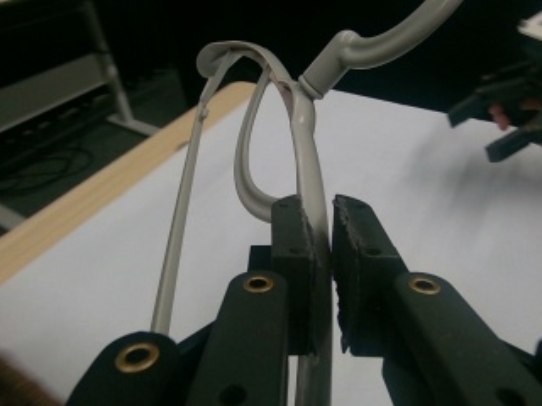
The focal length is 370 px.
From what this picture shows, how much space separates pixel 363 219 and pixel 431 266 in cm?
32.4

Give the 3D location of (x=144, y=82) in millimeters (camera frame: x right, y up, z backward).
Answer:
(-816, 786, -2416)

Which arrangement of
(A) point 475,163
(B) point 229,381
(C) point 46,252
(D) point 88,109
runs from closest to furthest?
(B) point 229,381, (C) point 46,252, (A) point 475,163, (D) point 88,109

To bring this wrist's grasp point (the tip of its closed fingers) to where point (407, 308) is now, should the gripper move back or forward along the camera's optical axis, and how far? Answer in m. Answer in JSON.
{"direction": "back", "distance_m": 0.050}

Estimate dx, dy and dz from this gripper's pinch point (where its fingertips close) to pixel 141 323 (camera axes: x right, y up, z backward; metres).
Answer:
(-0.135, -0.106, -0.235)

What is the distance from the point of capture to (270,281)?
0.235 ft

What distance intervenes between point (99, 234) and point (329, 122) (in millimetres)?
374

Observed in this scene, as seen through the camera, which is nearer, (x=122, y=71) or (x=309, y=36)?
(x=309, y=36)

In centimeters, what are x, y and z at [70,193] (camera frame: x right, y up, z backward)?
(-28.3, 1.3, -52.9)

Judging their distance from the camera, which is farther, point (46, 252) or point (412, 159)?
point (412, 159)

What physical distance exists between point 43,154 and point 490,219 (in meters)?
2.025

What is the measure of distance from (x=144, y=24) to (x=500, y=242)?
250.9cm

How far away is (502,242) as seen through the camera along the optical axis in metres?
0.395

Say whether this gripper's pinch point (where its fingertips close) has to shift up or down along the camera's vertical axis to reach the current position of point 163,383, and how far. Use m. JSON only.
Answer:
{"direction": "down", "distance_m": 0.018}

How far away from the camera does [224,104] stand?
0.692 meters

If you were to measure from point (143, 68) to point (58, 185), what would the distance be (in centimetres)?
110.9

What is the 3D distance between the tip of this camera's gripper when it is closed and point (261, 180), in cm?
38.5

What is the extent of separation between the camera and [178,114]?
6.815 feet

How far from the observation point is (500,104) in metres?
0.402

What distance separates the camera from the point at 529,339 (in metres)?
0.313

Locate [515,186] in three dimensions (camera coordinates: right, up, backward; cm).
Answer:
(31.6, 2.1, -45.9)

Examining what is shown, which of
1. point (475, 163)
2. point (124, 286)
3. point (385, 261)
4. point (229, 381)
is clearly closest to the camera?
point (229, 381)

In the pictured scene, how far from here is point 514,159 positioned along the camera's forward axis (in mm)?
499

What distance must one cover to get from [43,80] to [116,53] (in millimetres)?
709

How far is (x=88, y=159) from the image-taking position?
5.956 feet

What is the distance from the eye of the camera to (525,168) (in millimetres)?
485

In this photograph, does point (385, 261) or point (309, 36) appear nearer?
point (385, 261)
